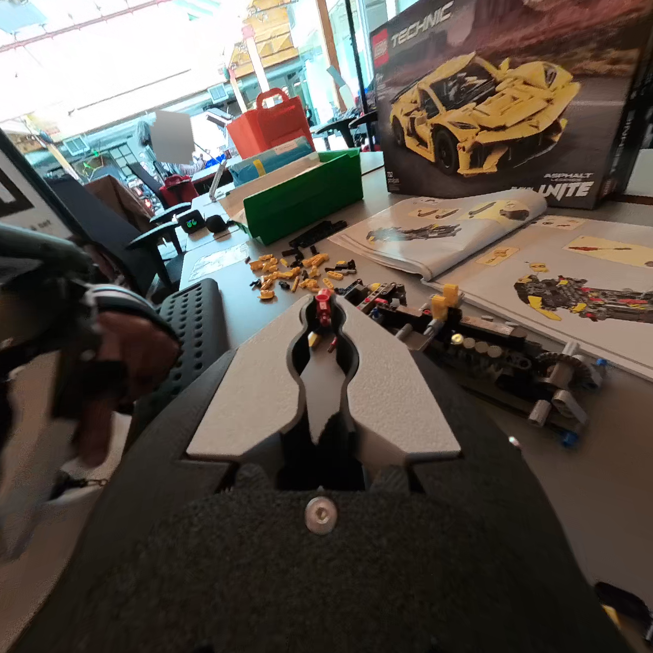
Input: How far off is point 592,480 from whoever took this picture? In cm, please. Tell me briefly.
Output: I'd estimate 14.4 cm.
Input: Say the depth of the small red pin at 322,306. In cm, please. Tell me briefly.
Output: About 13.6 cm from the camera.
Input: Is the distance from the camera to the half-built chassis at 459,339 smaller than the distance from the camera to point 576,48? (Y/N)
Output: Y
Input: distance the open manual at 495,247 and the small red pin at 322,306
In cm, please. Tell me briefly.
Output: It's about 28.9 cm.
